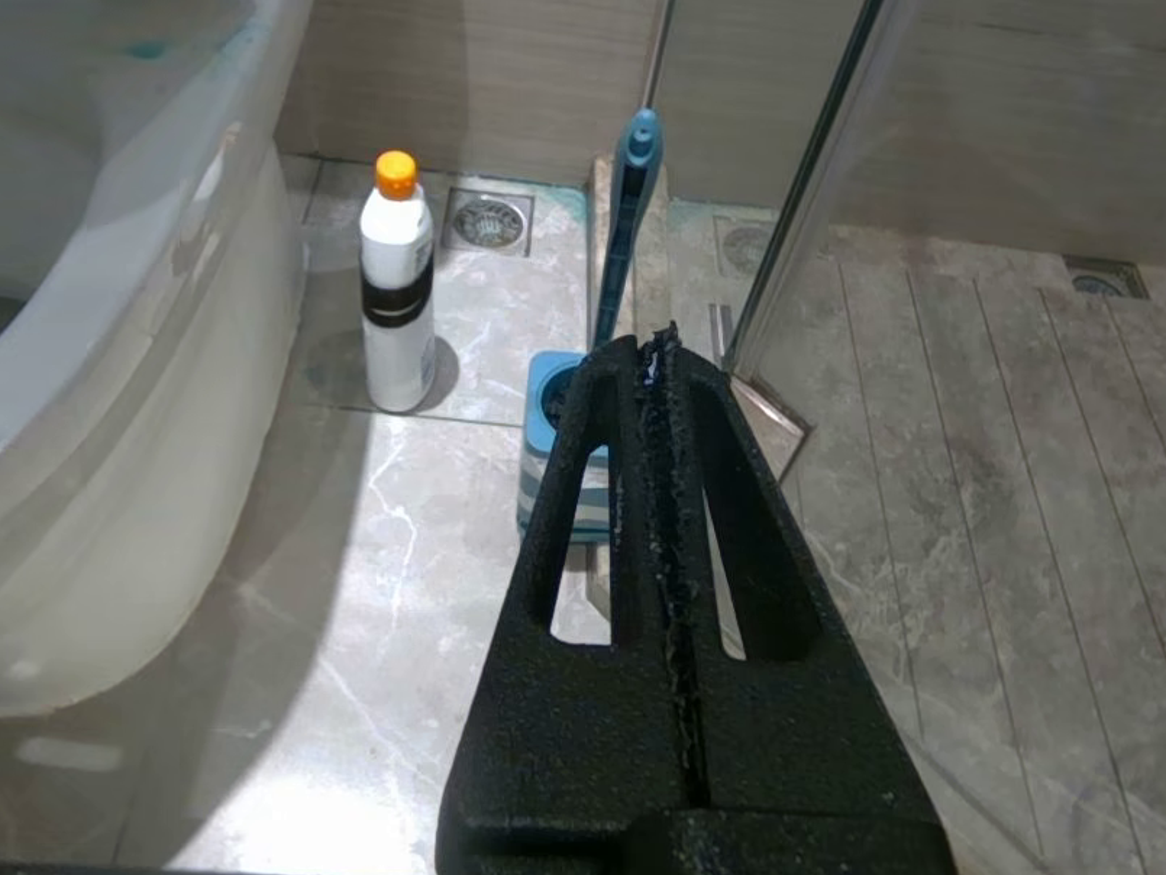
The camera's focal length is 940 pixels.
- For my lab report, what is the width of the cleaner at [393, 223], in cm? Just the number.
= 6.1
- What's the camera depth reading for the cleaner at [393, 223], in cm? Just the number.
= 74.6
